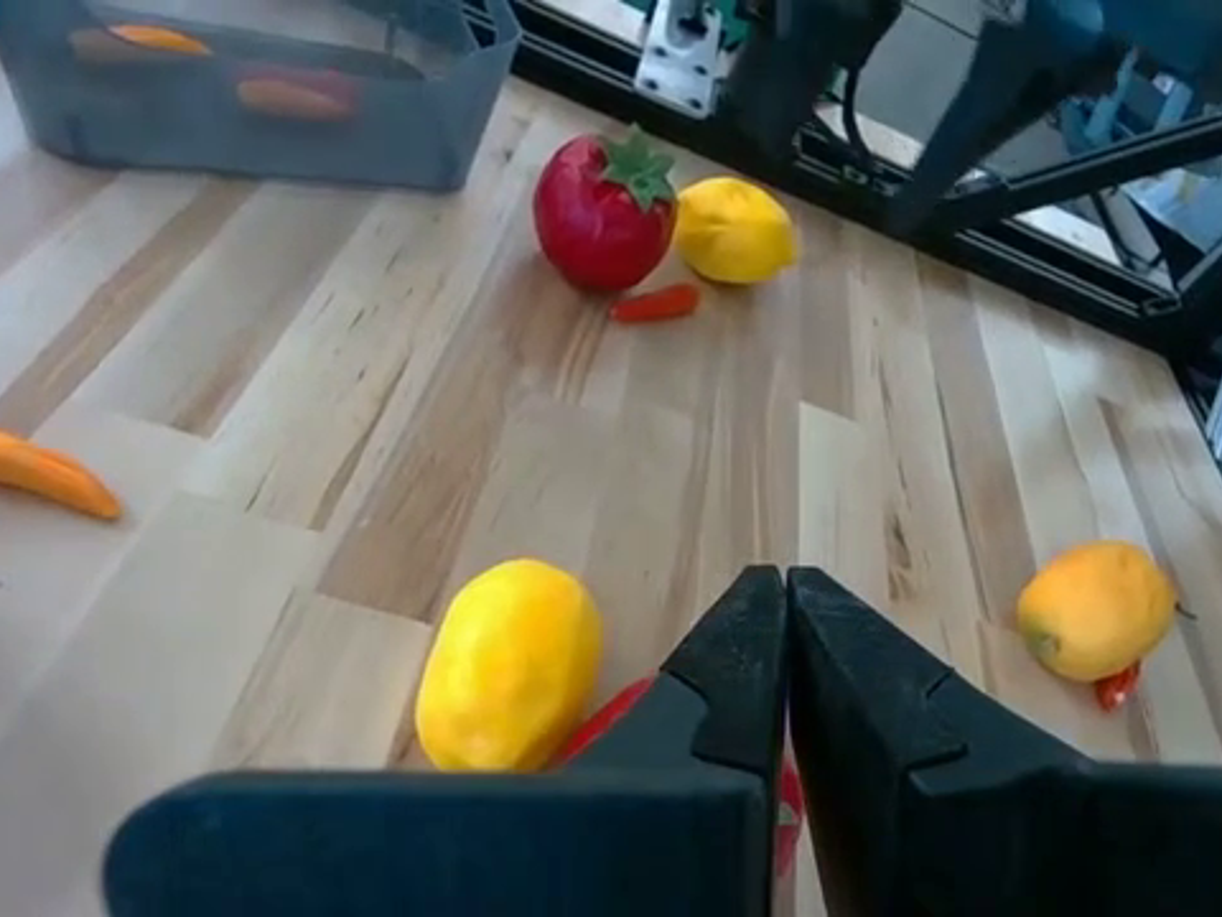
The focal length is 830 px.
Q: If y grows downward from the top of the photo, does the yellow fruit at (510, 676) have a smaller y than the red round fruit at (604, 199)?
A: no
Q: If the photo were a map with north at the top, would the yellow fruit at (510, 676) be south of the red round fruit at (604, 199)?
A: yes
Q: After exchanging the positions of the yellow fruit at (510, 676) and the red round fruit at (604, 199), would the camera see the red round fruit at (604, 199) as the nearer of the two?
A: yes
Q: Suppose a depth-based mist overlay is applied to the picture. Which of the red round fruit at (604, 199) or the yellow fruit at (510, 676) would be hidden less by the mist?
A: the yellow fruit
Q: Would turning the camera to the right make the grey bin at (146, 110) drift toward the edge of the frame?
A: yes
